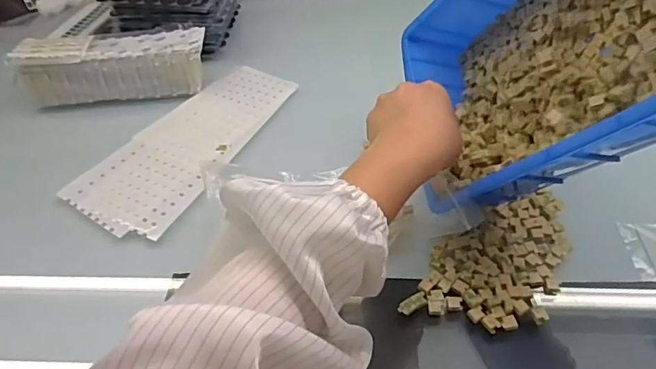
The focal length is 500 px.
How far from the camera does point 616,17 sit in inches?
14.61

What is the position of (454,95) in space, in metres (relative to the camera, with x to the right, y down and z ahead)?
(0.136, -0.097, 0.533)

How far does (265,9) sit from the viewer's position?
83.8cm

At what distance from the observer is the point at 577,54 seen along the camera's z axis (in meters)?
0.41

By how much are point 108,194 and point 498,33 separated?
0.44m

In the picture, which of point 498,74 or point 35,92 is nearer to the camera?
point 498,74

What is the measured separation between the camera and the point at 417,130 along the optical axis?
331mm

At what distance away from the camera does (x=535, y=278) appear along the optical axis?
445mm

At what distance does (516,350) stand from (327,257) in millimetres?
522

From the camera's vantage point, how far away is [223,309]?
0.718 feet

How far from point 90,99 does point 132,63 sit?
86 millimetres

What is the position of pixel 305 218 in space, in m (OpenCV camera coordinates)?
(-0.011, 0.016, 0.244)

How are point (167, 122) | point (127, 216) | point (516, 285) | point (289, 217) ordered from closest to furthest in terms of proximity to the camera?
point (289, 217), point (516, 285), point (127, 216), point (167, 122)

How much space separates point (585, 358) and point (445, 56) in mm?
878

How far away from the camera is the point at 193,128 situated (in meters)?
0.60

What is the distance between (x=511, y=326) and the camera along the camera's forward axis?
0.42m

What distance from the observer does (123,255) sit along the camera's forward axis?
503mm

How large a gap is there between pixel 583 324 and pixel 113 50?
3.536ft

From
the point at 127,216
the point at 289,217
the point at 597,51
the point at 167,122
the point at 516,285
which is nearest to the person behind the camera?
the point at 289,217

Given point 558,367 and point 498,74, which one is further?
point 558,367

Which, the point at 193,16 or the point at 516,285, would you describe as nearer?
the point at 516,285

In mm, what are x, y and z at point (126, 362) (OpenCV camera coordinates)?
(-81, 71, 204)

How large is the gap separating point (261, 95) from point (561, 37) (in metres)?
0.36
